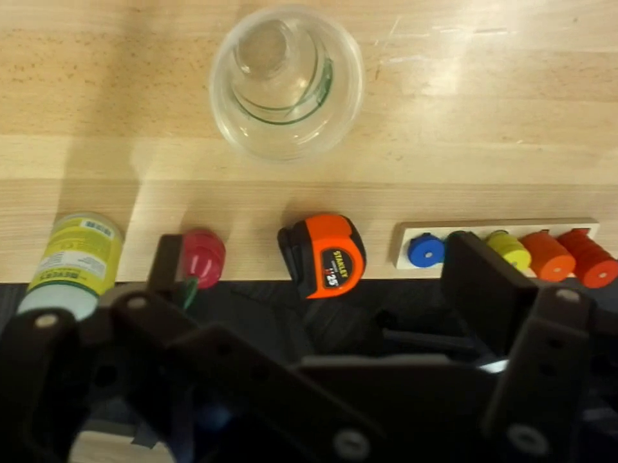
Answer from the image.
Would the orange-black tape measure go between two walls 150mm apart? yes
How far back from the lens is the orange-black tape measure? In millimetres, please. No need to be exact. approximately 449mm
